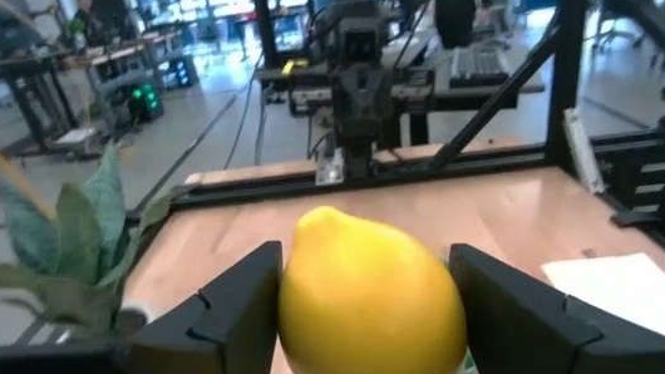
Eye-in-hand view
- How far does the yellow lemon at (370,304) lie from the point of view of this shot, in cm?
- I'd say 8.2cm.
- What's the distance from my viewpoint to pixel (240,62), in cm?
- Around 515.8cm.
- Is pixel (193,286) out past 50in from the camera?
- no
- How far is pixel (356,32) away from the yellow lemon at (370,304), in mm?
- Somewhere around 461mm.
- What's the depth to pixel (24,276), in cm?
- The camera is 29.7cm from pixel (24,276).
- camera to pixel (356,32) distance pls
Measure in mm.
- 492mm.
